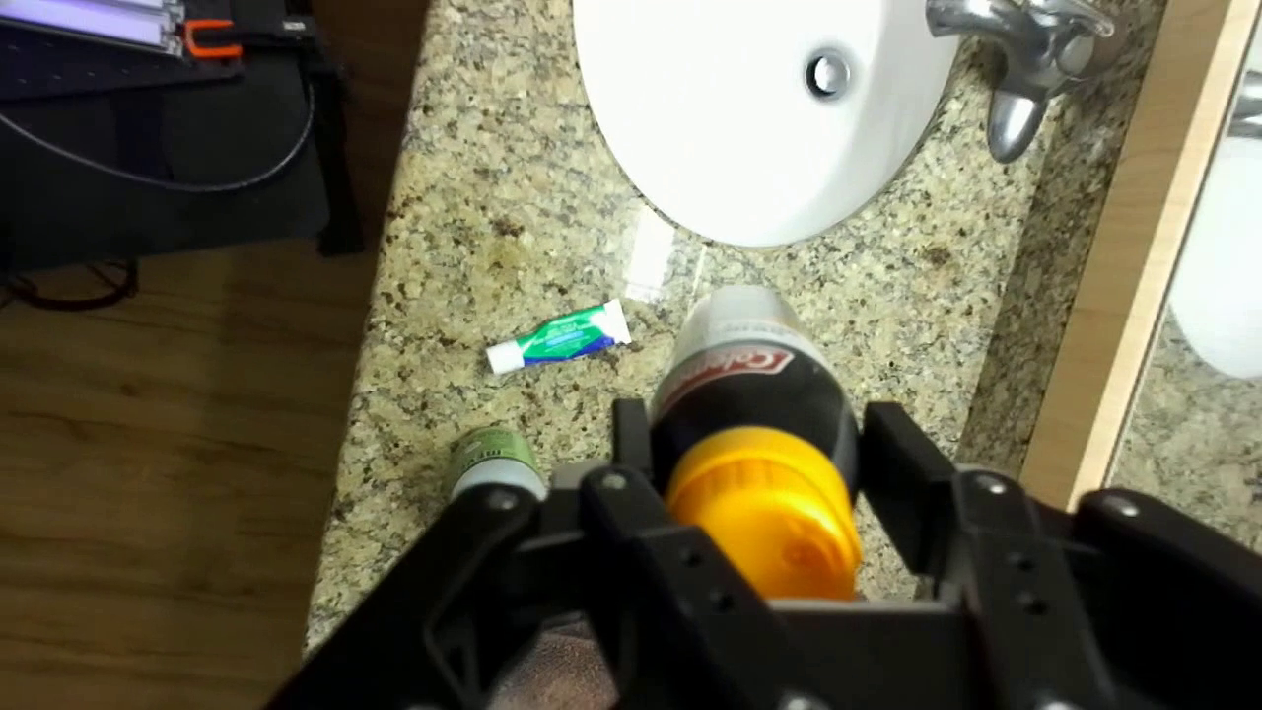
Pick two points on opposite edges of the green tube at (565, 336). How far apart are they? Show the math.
Real span ≈ 11.6 cm
Endpoints: (487, 358), (625, 320)
Span in pixels = √((625 - 487)² + (358 - 320)²) = 143 px
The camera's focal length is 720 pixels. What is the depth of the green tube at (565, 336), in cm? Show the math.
Distance = focal length · real span / span in pixels = 720 · 11.6 / 143 = 58.4 cm
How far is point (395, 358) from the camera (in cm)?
57.6
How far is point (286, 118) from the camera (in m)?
0.626
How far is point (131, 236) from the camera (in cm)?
62.2
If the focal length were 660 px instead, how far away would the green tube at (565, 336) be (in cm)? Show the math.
Distance = focal length · real span / span in pixels = 660 · 11.6 / 143 = 53.5 cm
